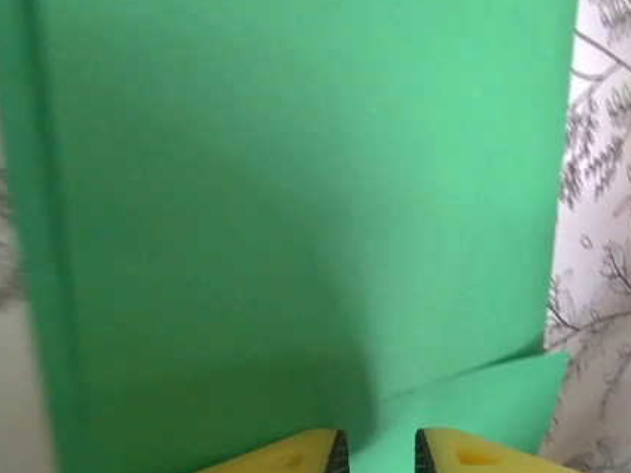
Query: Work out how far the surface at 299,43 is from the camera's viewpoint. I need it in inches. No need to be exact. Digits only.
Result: 3
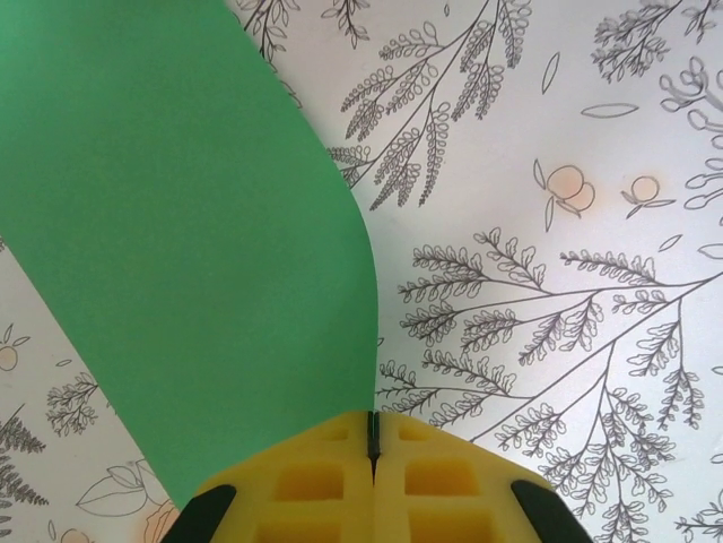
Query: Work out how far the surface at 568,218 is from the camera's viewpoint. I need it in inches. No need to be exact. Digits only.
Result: 5
